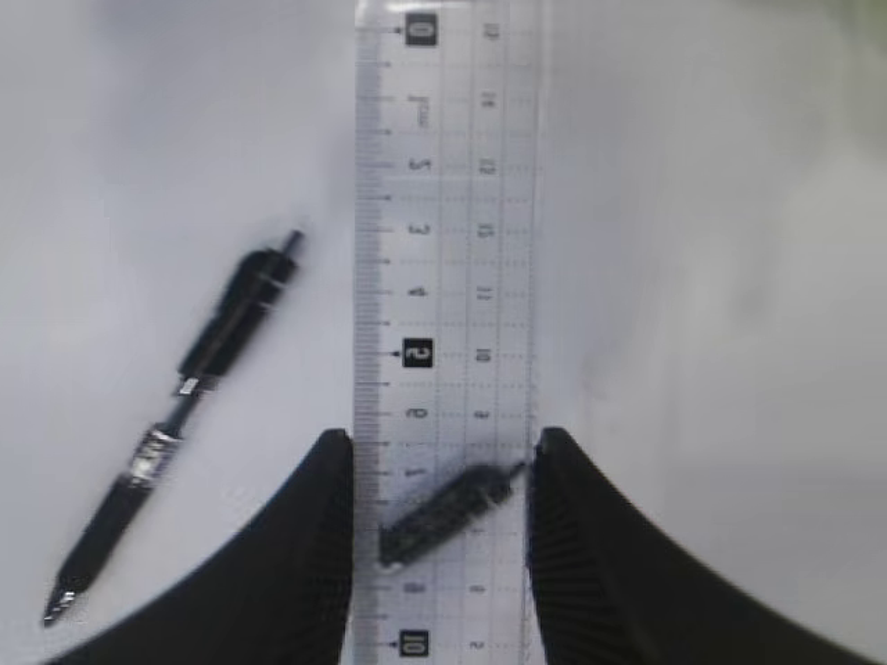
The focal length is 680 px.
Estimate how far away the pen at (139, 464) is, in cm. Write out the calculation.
Real span: about 14.4 cm
Edges: (44, 610), (291, 232)
Apparent span = sqrt((291 - 44)^2 + (610 - 232)^2) = 452 px
Depth = focal length * real span / apparent span = 680 * 14.4 / 452 = 21.7 cm
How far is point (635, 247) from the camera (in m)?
0.233
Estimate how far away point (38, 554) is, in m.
0.223
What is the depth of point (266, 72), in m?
0.219
